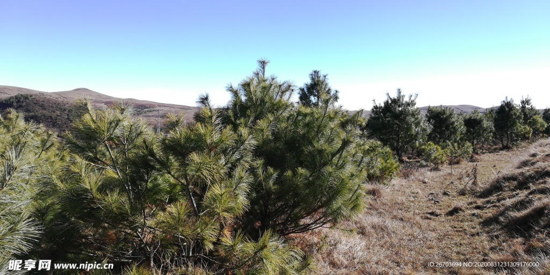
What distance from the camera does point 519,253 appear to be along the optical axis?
145 inches

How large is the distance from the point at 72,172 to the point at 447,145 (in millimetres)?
18628

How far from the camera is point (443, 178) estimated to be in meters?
10.0

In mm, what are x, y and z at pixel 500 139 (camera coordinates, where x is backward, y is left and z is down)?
(-22688, -22426, 241)

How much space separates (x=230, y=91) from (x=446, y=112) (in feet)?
59.9

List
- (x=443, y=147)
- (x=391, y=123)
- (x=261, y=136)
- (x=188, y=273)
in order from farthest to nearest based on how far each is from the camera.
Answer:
(x=443, y=147)
(x=391, y=123)
(x=261, y=136)
(x=188, y=273)

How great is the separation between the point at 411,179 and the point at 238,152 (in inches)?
407

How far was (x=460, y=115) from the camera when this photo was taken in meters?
20.3

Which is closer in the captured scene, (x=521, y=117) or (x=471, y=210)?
(x=471, y=210)

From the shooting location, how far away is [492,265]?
3.67m

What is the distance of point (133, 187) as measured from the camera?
240 cm

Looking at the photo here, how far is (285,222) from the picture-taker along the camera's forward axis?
12.6 feet

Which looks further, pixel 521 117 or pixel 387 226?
pixel 521 117

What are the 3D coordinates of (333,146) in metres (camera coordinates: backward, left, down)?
(-3.77, -0.97, 0.15)

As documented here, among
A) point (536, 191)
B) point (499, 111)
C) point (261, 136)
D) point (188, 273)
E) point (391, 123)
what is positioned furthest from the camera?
point (499, 111)

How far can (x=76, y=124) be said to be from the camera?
1989 millimetres

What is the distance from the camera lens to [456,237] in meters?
4.93

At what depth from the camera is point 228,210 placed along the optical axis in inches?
89.4

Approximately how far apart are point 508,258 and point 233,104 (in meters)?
5.14

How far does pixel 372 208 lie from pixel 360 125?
11.5 feet

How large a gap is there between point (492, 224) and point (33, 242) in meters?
7.86

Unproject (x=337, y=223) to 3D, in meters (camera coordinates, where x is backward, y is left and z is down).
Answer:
(-4.03, -1.10, 1.52)

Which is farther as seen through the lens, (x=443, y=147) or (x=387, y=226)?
(x=443, y=147)
